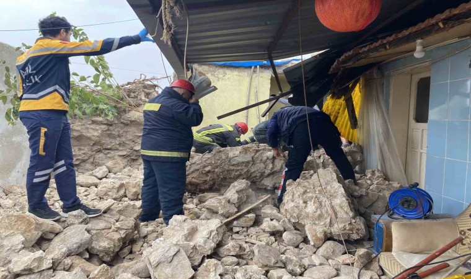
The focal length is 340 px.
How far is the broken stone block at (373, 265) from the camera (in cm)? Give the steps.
Endpoints: (353, 266), (380, 266)
Physical size ≈ 21.8 cm
Size in the image = 380 − 353 = 27 px
Depth = focal length × physical size / size in the image = 340 × 21.8 / 27 = 274.5 cm
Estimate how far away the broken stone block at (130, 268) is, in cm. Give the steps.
Endpoints: (111, 269), (148, 269)
Physical size ≈ 28.5 cm
Size in the image = 148 − 111 = 37 px
Depth = focal length × physical size / size in the image = 340 × 28.5 / 37 = 261.9 cm
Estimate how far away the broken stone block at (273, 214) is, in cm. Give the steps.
Endpoints: (260, 210), (285, 217)
Physical size ≈ 28.5 cm
Size in the image = √((285 − 260)² + (217 − 210)²) = 26 px
Depth = focal length × physical size / size in the image = 340 × 28.5 / 26 = 372.7 cm
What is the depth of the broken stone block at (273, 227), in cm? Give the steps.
Endpoints: (260, 225), (284, 230)
Physical size ≈ 24.6 cm
Size in the image = √((284 − 260)² + (230 − 225)²) = 25 px
Depth = focal length × physical size / size in the image = 340 × 24.6 / 25 = 334.6 cm
